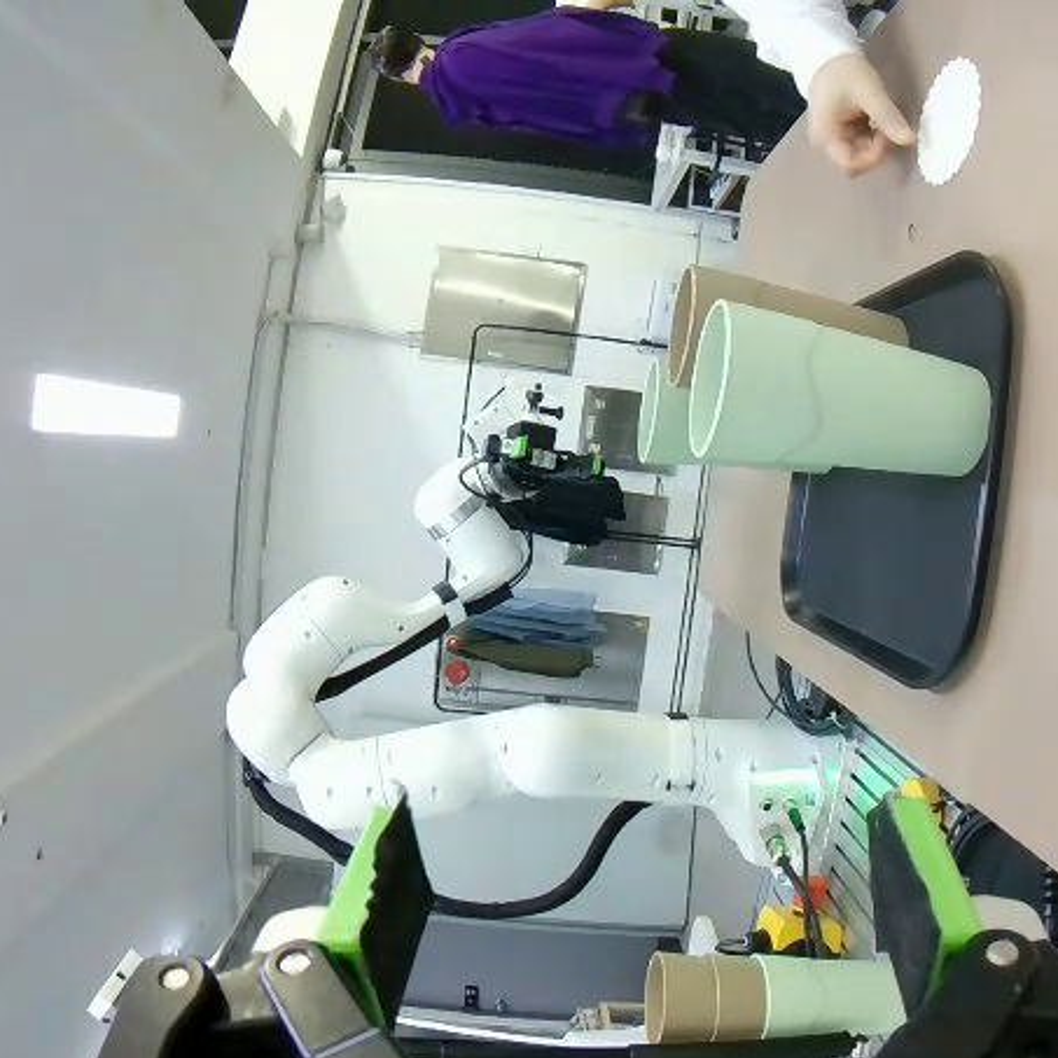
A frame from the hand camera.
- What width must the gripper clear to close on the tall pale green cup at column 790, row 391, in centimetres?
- Roughly 7.1 cm.
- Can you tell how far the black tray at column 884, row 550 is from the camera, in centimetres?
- About 57.0 cm.
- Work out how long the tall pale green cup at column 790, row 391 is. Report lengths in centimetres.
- My estimate is 17.2 cm.
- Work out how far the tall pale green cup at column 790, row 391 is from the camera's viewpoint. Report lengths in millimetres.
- The tall pale green cup at column 790, row 391 sits about 416 mm away.
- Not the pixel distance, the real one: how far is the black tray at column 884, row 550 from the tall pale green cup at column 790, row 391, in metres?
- About 0.194 m.
